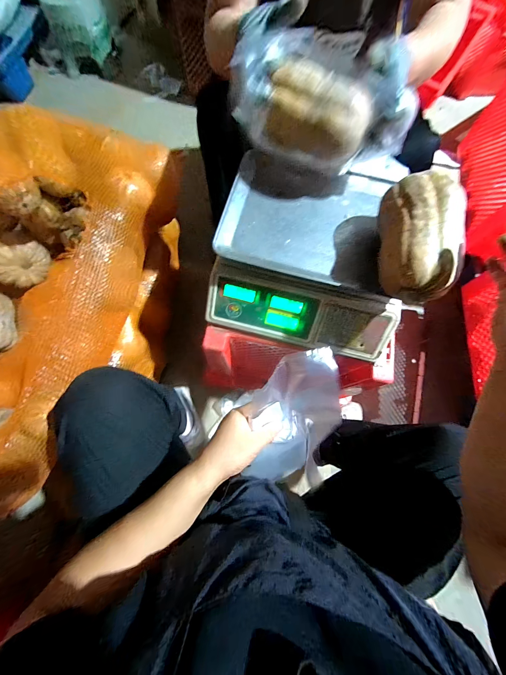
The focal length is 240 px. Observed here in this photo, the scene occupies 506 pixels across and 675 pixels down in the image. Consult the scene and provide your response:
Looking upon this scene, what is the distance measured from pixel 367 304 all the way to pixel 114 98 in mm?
1799

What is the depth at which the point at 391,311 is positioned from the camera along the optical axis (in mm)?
403

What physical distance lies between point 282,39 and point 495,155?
95.6 cm

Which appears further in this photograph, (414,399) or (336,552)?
(414,399)

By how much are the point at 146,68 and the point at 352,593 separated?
193.6 cm

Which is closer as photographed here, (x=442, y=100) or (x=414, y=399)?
(x=414, y=399)

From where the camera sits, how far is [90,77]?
126.0 cm

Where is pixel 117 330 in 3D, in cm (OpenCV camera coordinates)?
(-31.0, -1.5, 55.5)

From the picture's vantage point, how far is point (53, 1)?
103.9 centimetres

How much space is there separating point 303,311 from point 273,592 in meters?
0.35

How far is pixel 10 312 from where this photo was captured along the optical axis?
2.083ft

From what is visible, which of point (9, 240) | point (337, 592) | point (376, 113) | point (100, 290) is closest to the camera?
point (337, 592)

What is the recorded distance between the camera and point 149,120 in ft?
4.21

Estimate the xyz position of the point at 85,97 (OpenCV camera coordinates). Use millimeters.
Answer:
(-909, -1304, 1317)

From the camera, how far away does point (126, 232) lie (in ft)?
1.66

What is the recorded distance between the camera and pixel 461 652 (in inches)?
6.81

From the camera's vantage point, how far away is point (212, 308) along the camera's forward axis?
448 millimetres

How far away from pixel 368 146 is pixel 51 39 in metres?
1.85

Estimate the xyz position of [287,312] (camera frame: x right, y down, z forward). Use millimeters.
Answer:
(62, -44, 433)

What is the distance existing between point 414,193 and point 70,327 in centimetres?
58.2

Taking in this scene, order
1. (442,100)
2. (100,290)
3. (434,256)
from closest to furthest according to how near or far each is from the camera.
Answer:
1. (434,256)
2. (100,290)
3. (442,100)

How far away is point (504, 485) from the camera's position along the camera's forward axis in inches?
9.34

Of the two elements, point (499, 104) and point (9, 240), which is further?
point (499, 104)
